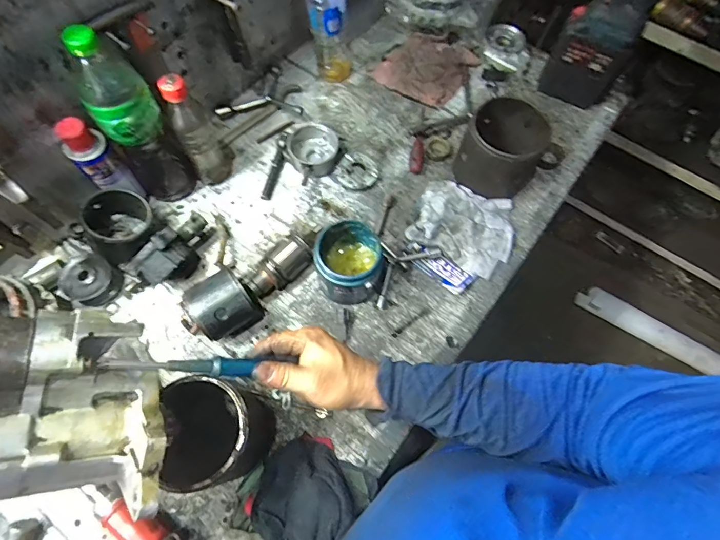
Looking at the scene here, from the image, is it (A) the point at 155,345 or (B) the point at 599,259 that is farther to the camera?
(B) the point at 599,259

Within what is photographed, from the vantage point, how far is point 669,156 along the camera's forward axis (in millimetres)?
1304

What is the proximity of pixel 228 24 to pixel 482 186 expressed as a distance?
1.535 ft

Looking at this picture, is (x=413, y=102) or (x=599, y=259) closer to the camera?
(x=413, y=102)

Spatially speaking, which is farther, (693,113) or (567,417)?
(693,113)

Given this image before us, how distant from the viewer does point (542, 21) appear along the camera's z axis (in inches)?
60.92

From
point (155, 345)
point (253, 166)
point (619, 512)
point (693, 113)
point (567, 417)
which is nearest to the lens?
point (619, 512)

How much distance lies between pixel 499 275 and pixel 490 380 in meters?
0.264

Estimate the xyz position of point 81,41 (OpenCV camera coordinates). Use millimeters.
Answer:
(-297, -243, 432)

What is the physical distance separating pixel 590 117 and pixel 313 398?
29.17 inches

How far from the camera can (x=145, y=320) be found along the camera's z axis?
23.15 inches

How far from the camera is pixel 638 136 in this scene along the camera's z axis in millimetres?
1284

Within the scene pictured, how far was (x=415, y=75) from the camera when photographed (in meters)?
0.767

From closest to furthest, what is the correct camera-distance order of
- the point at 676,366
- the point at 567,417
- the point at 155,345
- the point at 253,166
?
the point at 567,417
the point at 155,345
the point at 253,166
the point at 676,366

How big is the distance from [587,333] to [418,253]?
1.180m

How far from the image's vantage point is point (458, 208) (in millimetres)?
656

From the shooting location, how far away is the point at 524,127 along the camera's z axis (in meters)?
0.677

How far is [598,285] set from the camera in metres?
1.556

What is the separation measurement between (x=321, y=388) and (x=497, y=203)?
0.442m

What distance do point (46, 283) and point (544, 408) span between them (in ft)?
2.153

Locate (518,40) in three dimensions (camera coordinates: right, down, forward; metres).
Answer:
(0.321, -0.463, 0.820)

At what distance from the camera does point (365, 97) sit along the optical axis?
76.7cm

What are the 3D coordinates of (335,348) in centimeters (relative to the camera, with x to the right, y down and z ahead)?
(-2.5, 8.0, 41.7)
